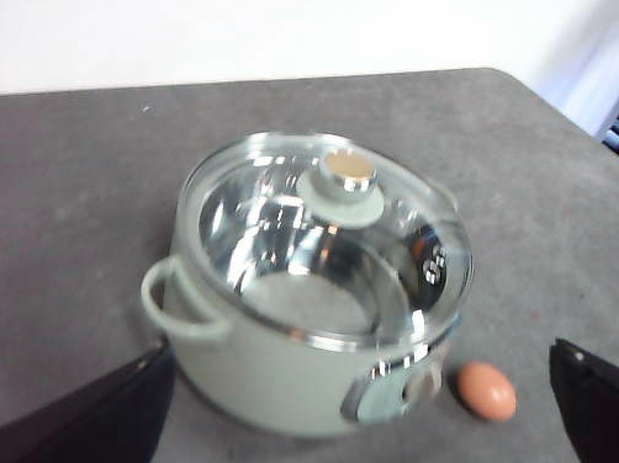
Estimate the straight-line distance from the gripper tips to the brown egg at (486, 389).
40.4 cm
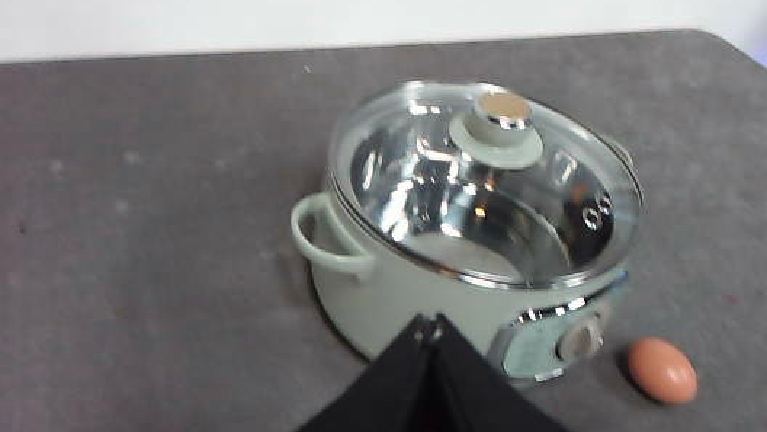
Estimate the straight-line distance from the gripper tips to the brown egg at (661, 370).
43.7 cm
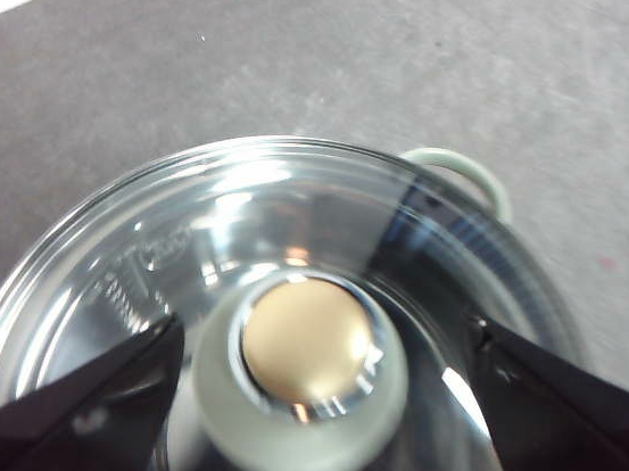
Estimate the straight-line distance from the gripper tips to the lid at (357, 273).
16.2 cm
